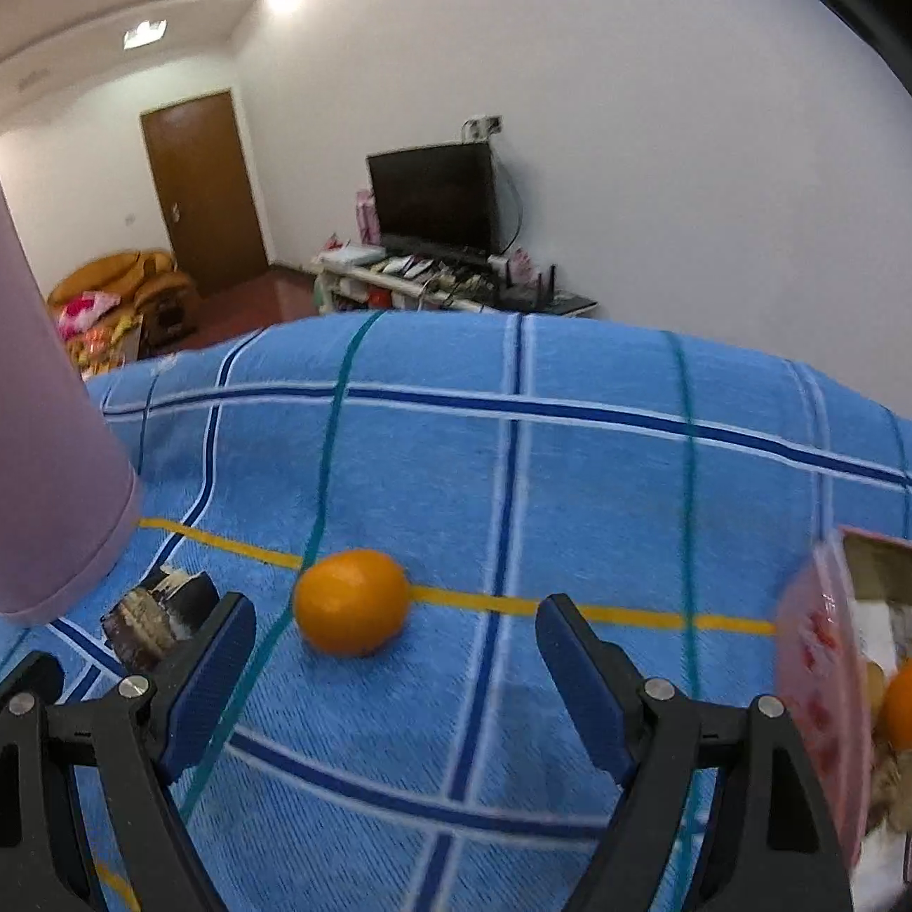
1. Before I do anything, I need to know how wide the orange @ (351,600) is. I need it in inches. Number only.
1.6
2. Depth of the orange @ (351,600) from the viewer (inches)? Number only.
5.3
